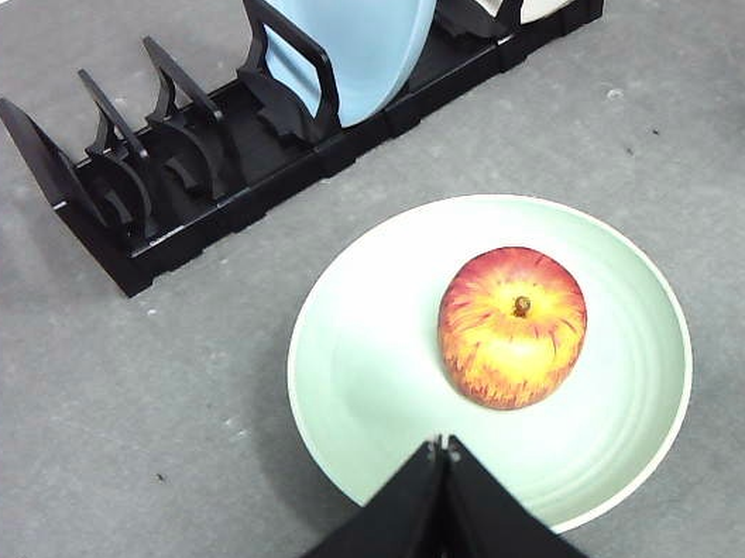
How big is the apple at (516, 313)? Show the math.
Physical size ≈ 8.2 cm
Edges: (474, 399), (546, 255)
Size in pixels = √((546 − 474)² + (399 − 255)²) = 161 px
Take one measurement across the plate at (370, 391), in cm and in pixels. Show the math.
Physical size ≈ 20.0 cm
Edges: (294, 330), (690, 384)
Size in pixels = √((690 − 294)² + (384 − 330)²) = 400 px
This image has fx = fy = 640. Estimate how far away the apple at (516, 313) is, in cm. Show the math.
Depth = focal length × physical size ÷ size in pixels = 640 × 8.2 ÷ 161 = 32.6 cm
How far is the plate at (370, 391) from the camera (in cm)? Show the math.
Depth = focal length × physical size ÷ size in pixels = 640 × 20.0 ÷ 400 = 32.0 cm
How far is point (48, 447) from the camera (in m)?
0.34
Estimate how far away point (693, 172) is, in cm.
40.2
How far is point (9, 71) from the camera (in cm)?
54.7
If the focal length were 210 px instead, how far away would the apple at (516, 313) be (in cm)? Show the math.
Depth = focal length × physical size ÷ size in pixels = 210 × 8.2 ÷ 161 = 10.7 cm
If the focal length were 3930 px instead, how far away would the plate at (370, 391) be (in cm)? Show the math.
Depth = focal length × physical size ÷ size in pixels = 3930 × 20.0 ÷ 400 = 196.5 cm
